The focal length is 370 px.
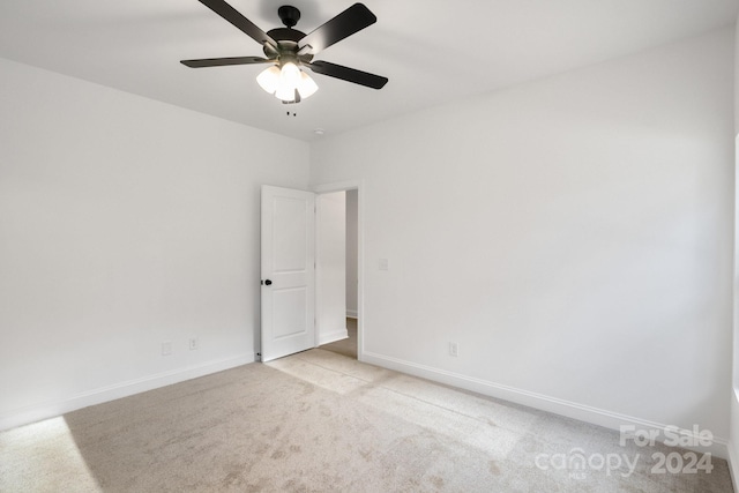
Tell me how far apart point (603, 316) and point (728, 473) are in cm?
105

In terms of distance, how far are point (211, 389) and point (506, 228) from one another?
2.99m

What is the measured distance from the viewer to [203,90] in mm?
3174

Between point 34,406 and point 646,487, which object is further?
point 34,406

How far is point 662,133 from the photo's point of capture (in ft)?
8.14

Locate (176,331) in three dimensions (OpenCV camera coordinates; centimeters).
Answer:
(-187, 82, 357)

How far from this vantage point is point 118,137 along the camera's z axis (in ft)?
10.5

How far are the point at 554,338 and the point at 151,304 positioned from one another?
3500mm

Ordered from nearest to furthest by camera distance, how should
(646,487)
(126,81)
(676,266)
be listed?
(646,487) → (676,266) → (126,81)

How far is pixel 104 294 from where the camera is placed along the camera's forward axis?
10.3 feet

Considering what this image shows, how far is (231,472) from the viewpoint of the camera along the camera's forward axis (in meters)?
2.15

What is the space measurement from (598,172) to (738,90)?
813mm

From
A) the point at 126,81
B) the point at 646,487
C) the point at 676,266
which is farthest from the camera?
the point at 126,81

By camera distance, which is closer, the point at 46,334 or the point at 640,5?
the point at 640,5

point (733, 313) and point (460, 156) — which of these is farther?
point (460, 156)

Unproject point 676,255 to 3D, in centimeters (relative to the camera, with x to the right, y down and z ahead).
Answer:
(201, 6, 243)

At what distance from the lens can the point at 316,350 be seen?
4.59 m

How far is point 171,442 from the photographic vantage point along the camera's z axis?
2473 mm

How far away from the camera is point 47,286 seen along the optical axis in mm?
2842

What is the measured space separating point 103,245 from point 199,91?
1.54 metres

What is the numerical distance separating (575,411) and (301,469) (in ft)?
6.74

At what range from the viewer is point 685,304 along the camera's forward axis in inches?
94.6

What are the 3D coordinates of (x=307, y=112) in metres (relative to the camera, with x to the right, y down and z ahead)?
(-0.62, -1.35, 3.72)
